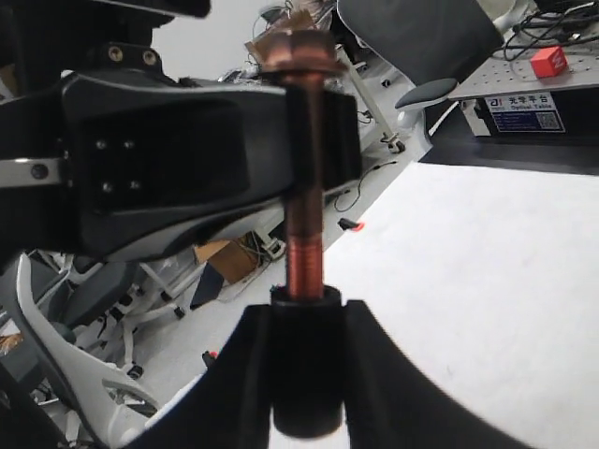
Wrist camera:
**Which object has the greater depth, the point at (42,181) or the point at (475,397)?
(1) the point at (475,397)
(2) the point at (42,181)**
(1) the point at (475,397)

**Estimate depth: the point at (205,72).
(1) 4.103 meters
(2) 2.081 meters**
(1) 4.103 meters

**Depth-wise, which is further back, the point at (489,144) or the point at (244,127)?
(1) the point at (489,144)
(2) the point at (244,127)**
(1) the point at (489,144)

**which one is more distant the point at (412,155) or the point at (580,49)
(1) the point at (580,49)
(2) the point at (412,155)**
(2) the point at (412,155)

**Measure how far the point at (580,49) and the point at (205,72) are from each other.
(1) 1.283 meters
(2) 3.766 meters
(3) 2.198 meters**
(2) 3.766 meters

